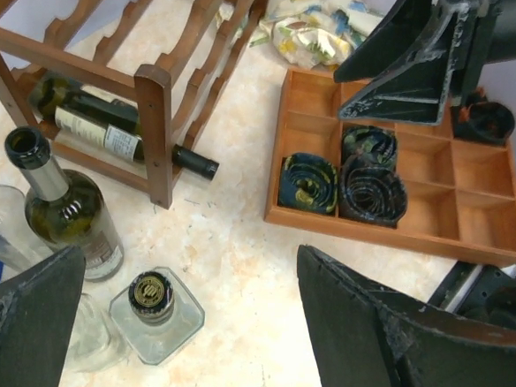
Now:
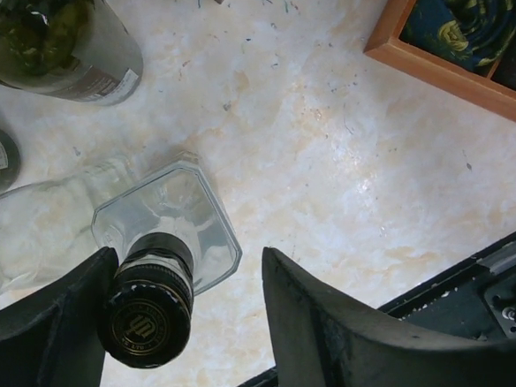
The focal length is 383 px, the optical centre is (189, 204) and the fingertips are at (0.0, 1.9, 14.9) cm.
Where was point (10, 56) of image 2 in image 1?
[60, 222]
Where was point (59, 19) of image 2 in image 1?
[86, 205]
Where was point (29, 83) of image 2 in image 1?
[66, 239]
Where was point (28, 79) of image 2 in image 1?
[66, 236]
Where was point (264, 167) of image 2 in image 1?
[221, 306]
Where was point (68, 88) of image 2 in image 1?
[86, 245]
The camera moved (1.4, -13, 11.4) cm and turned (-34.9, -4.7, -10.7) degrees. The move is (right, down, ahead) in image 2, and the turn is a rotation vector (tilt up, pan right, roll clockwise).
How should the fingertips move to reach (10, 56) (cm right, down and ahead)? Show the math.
Same point in image 1: (60, 222)
Lens distortion: small
Corrected for the turn = (60, 222) rotated by (34.9, 4.7, 10.7) degrees = (97, -61)
Shift in y = -61 - 56 = -117 px
Pixels from centre = -61 - 204 = -265 px
Depth = (focal length * move down - pixels from centre * move ahead) / shift = (383 * (-13) - (-265) * 11.4) / (-117) = (-4979 - (-3021)) / (-117) = -1958 / (-117) = 16.7 cm
Right of the camera = (x - centre x) * depth / focal length = (10 - 189) * 16.7 / 383 = -7.8 cm
Down from the camera = (y - centre y) * depth / focal length = (56 - 204) * 16.7 / 383 = -6.5 cm
Offset = (right, down, depth) - fingertips = (-7.8, -6.5, 16.7) - (0.0, 1.9, 14.9) = (-7.8, -8.4, 1.8) cm
If I closed now, would that point be between the fingertips? no
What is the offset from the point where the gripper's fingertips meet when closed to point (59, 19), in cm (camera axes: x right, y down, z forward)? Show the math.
Same point in image 1: (86, 205)
Lens distortion: small
Corrected for the turn = (86, 205) rotated by (34.9, 4.7, 10.7) degrees = (127, -80)
Shift in y = -80 - 19 = -99 px
Pixels from centre = -80 - 204 = -284 px
Depth = (focal length * move down - pixels from centre * move ahead) / shift = (383 * (-13) - (-284) * 11.4) / (-99) = (-4979 - (-3237.6)) / (-99) = -1741.4 / (-99) = 17.6 cm
Right of the camera = (x - centre x) * depth / focal length = (59 - 189) * 17.6 / 383 = -6.0 cm
Down from the camera = (y - centre y) * depth / focal length = (19 - 204) * 17.6 / 383 = -8.5 cm
Offset = (right, down, depth) - fingertips = (-6.0, -8.5, 17.6) - (0.0, 1.9, 14.9) = (-6.0, -10.4, 2.7) cm
If I closed now, would that point be between the fingertips? no
